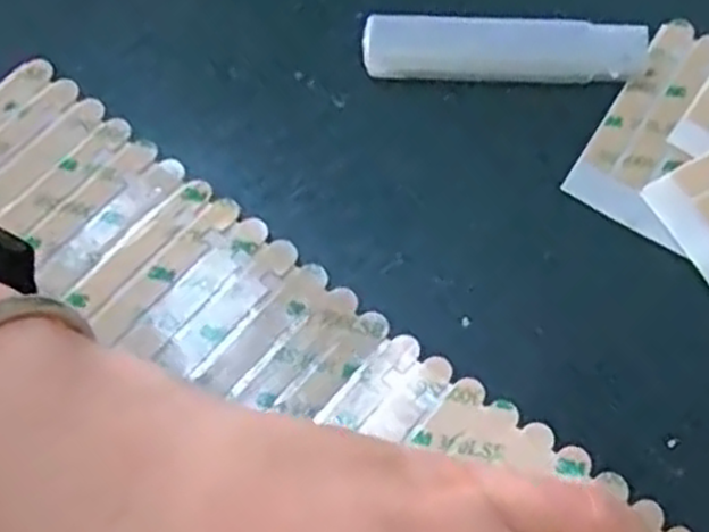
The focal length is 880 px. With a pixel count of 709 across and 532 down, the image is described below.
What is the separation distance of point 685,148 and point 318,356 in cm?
12.4

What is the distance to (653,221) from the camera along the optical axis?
0.809 feet

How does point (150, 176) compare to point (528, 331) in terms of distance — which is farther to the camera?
point (150, 176)

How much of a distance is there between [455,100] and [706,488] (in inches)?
5.18

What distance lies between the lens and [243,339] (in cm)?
23.3

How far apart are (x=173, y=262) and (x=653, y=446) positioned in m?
0.137

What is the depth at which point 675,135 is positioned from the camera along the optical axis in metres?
0.257

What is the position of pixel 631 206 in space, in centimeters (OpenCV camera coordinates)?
(7.9, -1.7, 24.8)

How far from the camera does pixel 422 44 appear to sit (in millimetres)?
263

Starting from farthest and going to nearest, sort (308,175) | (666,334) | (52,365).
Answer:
(308,175), (666,334), (52,365)

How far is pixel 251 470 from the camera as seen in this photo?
16.1cm

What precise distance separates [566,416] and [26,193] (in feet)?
0.530

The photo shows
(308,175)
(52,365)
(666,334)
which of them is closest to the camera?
(52,365)

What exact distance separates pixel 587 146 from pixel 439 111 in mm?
45

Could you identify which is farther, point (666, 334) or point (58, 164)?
point (58, 164)

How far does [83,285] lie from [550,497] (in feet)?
0.451

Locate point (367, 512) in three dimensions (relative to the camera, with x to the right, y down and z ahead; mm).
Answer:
(2, 46, 160)

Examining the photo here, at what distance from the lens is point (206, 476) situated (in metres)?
0.157

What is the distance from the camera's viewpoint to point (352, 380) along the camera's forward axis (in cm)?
23.1

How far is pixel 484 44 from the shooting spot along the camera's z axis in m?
0.262

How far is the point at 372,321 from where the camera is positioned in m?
0.236

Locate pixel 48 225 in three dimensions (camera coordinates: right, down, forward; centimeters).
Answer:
(-8.5, -1.1, 25.2)
